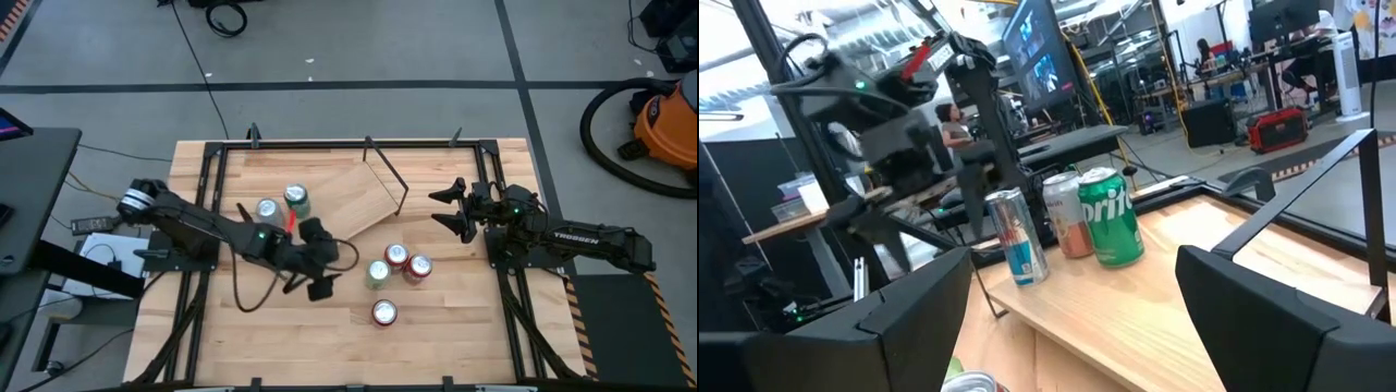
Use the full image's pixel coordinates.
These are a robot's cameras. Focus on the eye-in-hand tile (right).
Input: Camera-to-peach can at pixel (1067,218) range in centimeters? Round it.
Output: approx. 52 cm
